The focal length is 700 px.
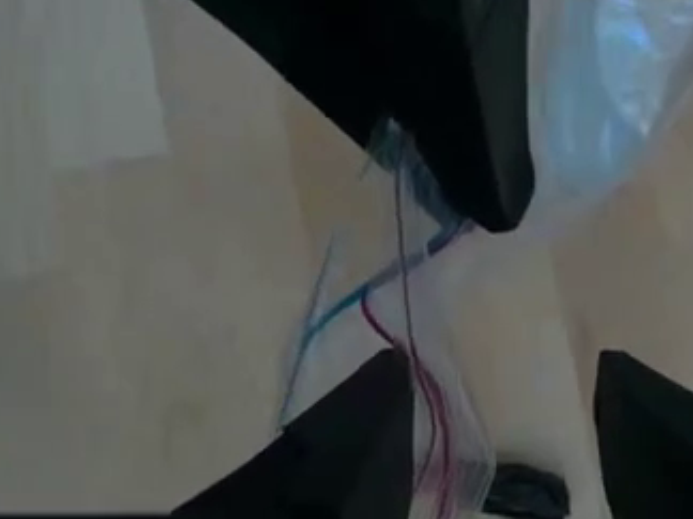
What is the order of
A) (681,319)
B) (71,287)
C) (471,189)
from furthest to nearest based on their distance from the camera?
(71,287)
(681,319)
(471,189)

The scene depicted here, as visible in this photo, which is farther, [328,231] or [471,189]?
[328,231]

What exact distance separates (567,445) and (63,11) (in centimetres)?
24.1

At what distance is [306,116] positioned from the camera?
0.255 metres

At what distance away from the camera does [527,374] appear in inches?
9.57

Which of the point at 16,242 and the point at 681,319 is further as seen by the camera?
the point at 16,242

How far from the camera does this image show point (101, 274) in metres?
0.259

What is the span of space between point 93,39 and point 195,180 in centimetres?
6.4

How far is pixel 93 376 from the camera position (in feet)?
0.842

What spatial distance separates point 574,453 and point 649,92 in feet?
0.443

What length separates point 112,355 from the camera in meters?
0.256

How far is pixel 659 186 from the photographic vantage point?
0.796ft

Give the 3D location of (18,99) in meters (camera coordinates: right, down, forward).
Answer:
(-0.117, -0.058, 0.265)

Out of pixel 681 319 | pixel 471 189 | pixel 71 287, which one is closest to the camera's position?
pixel 471 189

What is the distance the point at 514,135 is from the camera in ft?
0.286

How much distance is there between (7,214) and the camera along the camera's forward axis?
263 mm

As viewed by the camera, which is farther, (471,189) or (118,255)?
(118,255)

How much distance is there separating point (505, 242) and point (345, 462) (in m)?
0.188

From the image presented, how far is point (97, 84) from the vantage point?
26.3cm

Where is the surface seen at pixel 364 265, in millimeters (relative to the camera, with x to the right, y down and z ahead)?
(7, 2, 250)

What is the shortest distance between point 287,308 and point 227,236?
1.33 inches

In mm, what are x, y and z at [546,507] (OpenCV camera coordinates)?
(69, 85, 231)

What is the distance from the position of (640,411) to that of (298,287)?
183mm
